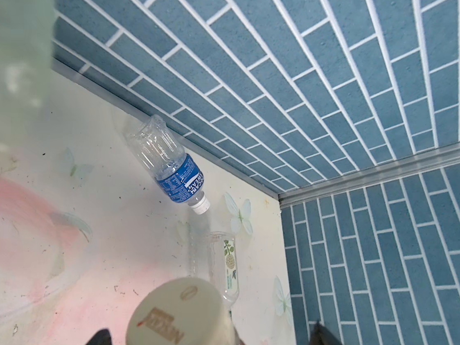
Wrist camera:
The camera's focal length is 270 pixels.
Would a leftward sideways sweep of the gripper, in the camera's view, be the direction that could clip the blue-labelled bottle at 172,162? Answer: Yes.
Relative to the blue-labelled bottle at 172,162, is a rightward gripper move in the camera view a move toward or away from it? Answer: Away from.
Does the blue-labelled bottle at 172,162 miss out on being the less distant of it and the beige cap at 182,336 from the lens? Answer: Yes.
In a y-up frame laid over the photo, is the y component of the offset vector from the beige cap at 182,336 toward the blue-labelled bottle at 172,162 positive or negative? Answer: Positive.
